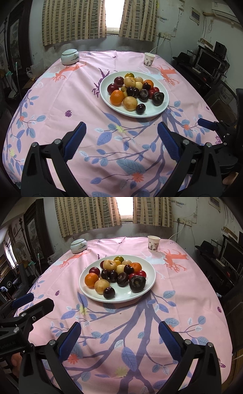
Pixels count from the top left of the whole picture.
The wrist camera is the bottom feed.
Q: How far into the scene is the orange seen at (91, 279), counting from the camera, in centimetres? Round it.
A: I'd say 27 centimetres.
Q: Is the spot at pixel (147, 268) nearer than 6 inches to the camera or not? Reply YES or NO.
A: NO
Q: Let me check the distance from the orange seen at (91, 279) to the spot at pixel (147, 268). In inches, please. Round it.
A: That's roughly 8 inches.
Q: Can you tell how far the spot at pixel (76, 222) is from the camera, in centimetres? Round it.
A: The spot at pixel (76, 222) sits about 88 centimetres away.
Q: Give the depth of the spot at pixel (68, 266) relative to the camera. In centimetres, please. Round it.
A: The camera is 45 centimetres from the spot at pixel (68, 266).
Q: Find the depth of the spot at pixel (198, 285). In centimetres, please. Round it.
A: 25 centimetres.
